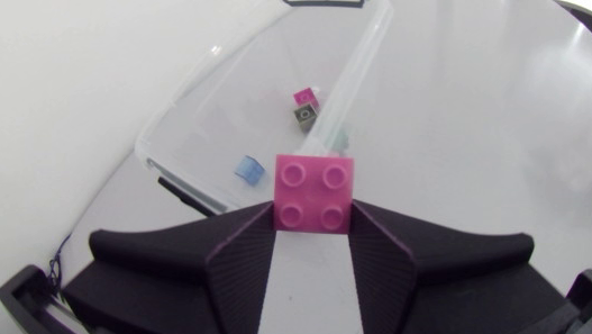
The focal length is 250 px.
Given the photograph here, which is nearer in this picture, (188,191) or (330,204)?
(330,204)

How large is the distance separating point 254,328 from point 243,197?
0.974 feet

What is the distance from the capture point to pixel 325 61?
1.487ft

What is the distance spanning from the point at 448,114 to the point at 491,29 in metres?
0.296

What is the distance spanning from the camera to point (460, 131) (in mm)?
311

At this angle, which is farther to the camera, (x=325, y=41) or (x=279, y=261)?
(x=325, y=41)

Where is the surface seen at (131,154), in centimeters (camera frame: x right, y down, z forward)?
(-38.0, -1.8, 50.2)

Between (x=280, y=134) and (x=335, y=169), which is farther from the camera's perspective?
(x=280, y=134)

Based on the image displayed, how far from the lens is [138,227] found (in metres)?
0.401

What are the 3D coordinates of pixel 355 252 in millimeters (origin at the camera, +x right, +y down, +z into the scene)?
(23, 34, 93)

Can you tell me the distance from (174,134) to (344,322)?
0.287m

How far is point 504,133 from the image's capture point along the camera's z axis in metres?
0.284

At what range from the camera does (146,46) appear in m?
0.410

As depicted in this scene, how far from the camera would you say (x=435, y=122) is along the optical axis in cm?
33.0

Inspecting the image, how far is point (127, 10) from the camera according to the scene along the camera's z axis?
13.22 inches

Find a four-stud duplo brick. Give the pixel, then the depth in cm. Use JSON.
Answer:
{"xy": [315, 190], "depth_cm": 10.0}

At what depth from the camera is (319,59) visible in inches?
18.12

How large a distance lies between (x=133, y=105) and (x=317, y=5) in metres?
0.432
